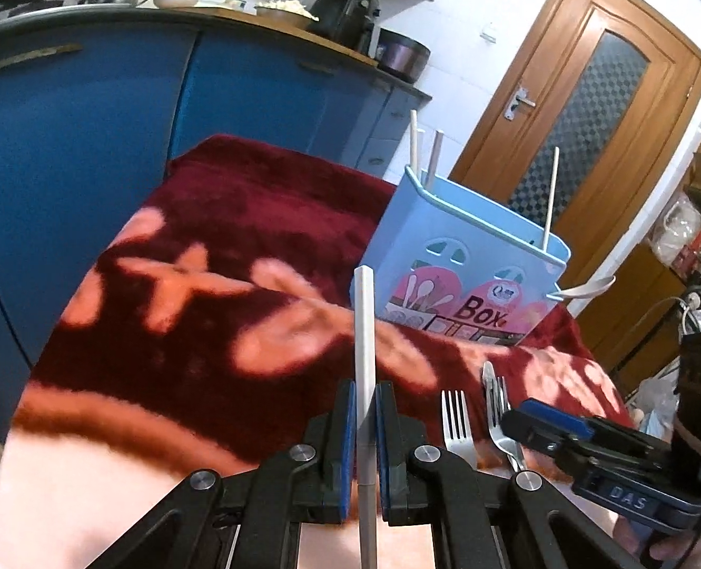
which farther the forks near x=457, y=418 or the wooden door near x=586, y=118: the wooden door
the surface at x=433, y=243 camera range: 21.3 cm
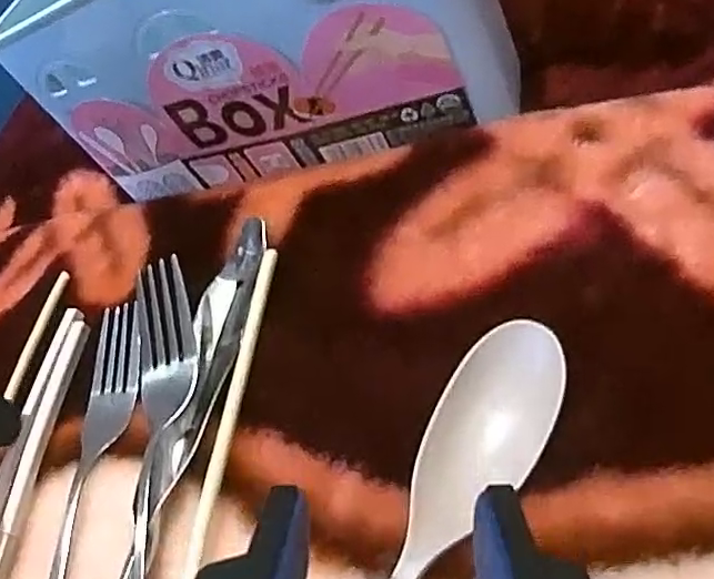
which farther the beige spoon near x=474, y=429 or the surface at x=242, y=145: the surface at x=242, y=145
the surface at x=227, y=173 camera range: 27.9 cm
